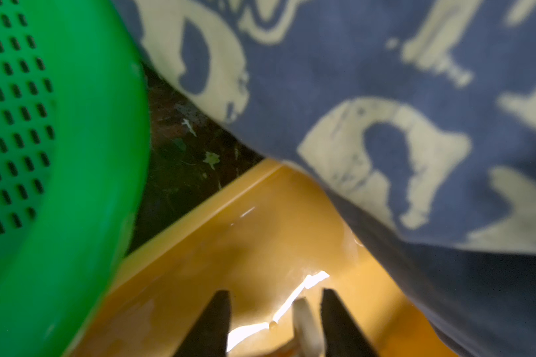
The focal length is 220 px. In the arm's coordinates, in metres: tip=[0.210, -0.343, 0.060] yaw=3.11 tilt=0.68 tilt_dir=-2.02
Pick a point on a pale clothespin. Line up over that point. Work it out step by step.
Pale clothespin: at (305, 325)
Spot straight below the gripper: (253, 275)
Error right in the image: about 0.008 m
Error up in the image: about -0.006 m
Image right, in the arm's axes = (cos(yaw), sin(yaw)) = (cos(3.11), sin(3.11)) = (-1.000, 0.032)
Image up, in the arm's axes = (-sin(yaw), cos(yaw)) = (-0.032, -1.000)
Move = error right * image right + error up * image up = 0.008 * (-1.000, 0.032) + (-0.006) * (-0.032, -1.000) = (-0.008, 0.006) m
Target = tip + move = (0.210, -0.343) + (-0.008, 0.006) = (0.202, -0.337) m
Distance to move = sqrt((-0.008)^2 + 0.006^2) = 0.010 m
Already lined up (within 0.02 m)? 0.010 < 0.02, so yes
